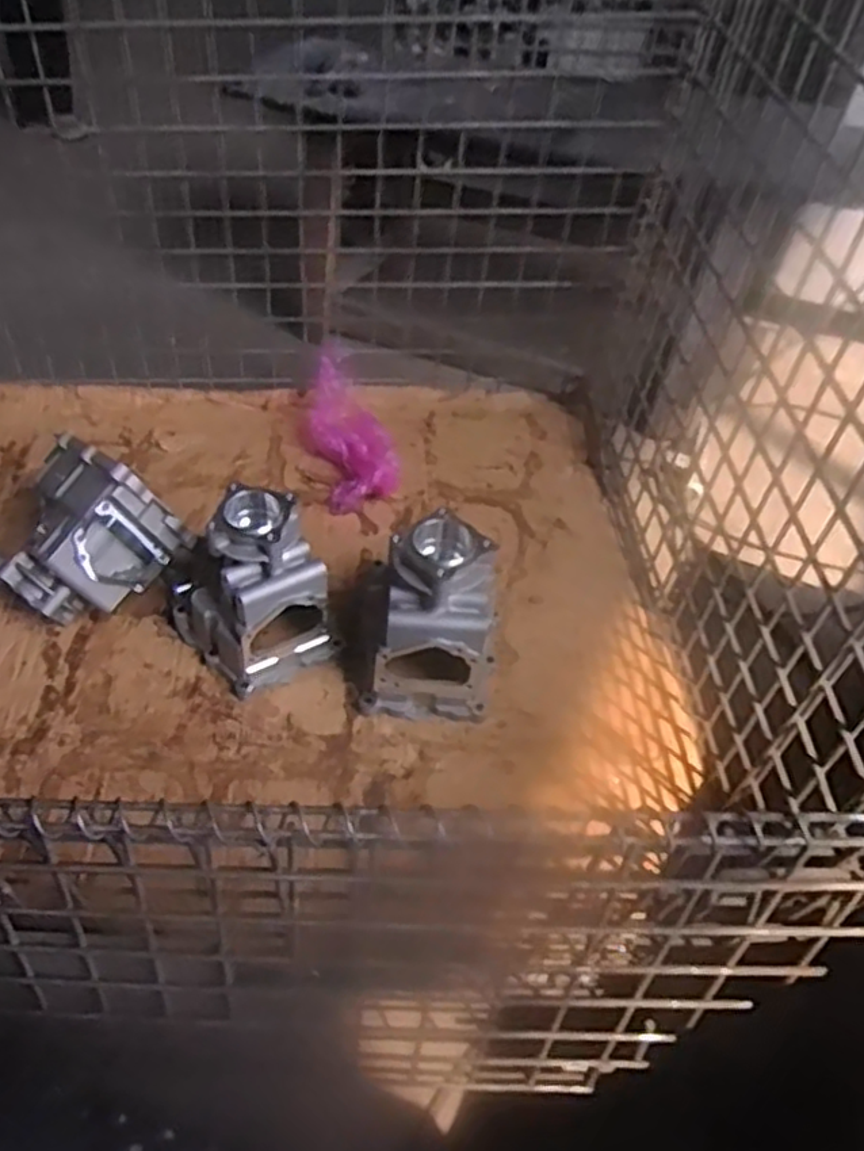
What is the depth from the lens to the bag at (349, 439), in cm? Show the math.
Edges: (323, 345), (387, 499)
True size across the line of sight ≈ 25.8 cm
Apparent size = sqrt((387 - 323)^2 + (499 - 345)^2) = 167 px
Focal length ≈ 820 px
Distance = focal length * true size / apparent size = 820 * 25.8 / 167 = 126.7 cm
